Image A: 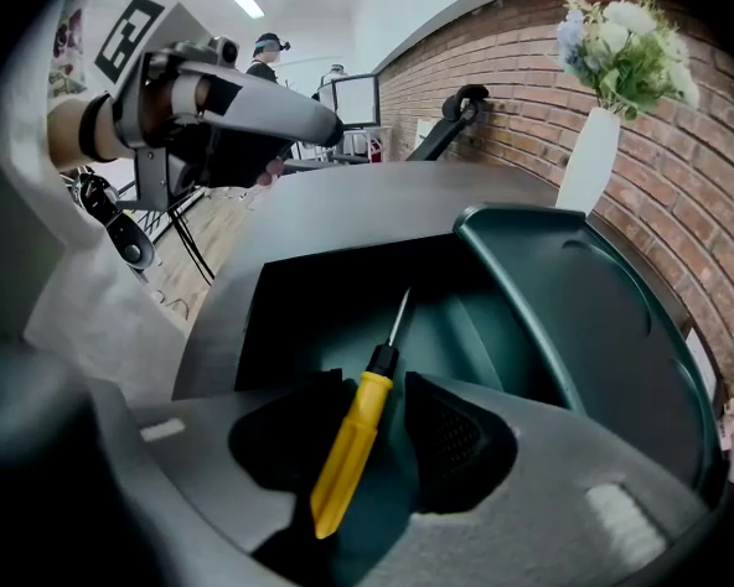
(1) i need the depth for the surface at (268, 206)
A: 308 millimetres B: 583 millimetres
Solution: A: 308 millimetres
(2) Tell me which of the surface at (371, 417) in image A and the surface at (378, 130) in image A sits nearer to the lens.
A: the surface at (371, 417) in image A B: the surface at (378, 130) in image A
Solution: A: the surface at (371, 417) in image A
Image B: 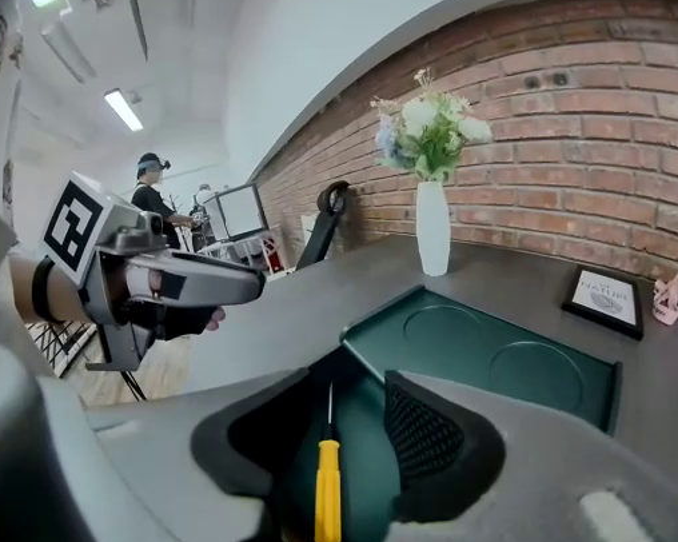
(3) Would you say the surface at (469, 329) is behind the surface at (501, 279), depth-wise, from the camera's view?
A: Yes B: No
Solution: B: No
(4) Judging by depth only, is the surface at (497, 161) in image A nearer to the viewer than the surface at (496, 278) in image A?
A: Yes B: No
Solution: B: No
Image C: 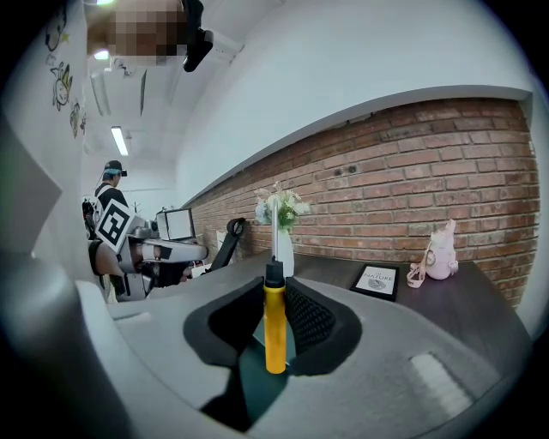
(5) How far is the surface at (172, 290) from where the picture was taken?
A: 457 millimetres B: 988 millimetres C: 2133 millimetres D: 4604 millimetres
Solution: A: 457 millimetres
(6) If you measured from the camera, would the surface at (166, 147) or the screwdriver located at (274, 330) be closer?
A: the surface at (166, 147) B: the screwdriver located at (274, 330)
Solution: B: the screwdriver located at (274, 330)
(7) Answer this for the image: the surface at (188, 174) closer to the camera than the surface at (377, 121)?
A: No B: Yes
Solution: A: No
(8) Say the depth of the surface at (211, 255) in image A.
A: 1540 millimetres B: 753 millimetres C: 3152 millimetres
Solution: A: 1540 millimetres
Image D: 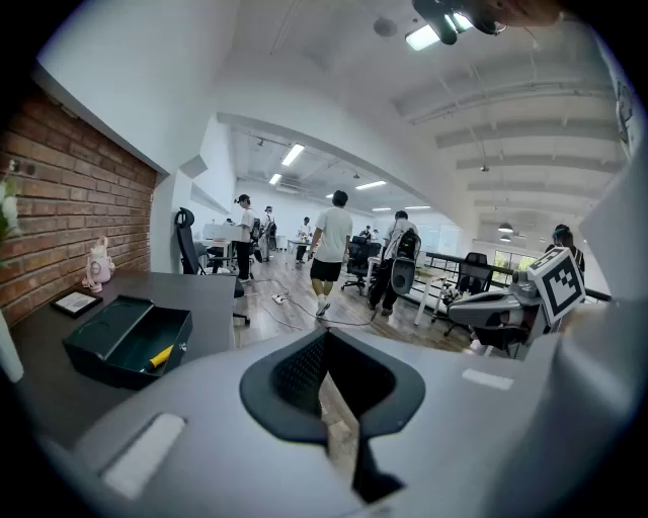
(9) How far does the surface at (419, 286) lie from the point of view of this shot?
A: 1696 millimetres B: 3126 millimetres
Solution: B: 3126 millimetres
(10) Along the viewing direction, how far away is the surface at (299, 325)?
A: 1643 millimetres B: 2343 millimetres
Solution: A: 1643 millimetres
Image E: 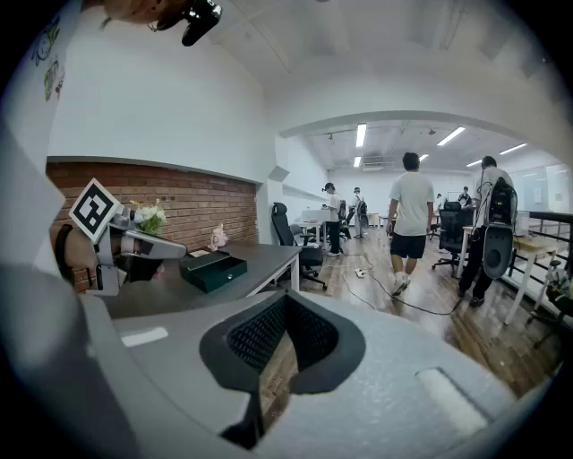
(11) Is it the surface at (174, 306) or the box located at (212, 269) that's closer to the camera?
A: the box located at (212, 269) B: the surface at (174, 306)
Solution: B: the surface at (174, 306)
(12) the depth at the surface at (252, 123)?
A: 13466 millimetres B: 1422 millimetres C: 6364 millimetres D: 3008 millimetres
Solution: B: 1422 millimetres
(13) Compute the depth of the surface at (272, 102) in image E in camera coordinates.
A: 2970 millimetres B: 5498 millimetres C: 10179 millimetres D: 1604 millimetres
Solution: D: 1604 millimetres
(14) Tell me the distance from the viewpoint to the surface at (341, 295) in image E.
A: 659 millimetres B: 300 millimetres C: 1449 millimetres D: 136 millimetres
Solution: C: 1449 millimetres
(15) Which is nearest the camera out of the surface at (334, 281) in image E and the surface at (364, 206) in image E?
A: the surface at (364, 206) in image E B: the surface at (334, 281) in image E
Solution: B: the surface at (334, 281) in image E
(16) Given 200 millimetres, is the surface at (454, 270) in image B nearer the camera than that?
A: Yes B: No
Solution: B: No
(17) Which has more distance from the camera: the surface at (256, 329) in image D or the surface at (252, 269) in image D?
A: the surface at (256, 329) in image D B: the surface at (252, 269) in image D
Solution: B: the surface at (252, 269) in image D
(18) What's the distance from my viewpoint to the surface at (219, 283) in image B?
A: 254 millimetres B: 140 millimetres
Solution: B: 140 millimetres
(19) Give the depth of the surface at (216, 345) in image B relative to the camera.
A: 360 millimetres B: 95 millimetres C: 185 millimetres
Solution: A: 360 millimetres
